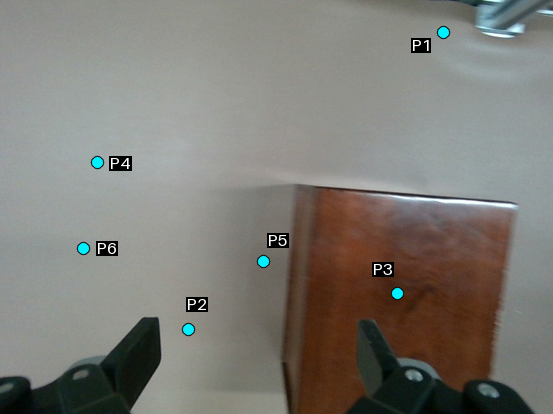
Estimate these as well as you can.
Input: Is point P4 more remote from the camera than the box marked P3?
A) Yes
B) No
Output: A)
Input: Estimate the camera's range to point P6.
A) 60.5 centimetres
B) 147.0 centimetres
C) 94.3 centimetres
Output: A)
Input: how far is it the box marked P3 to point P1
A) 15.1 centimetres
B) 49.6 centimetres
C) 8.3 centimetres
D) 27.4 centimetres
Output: B)
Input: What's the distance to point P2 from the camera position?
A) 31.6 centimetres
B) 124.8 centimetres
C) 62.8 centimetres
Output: C)
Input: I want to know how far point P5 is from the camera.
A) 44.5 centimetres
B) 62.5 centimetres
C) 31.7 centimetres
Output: B)
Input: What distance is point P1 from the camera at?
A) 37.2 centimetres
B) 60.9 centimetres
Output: B)
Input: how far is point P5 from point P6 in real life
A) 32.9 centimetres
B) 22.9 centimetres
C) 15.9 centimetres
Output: A)
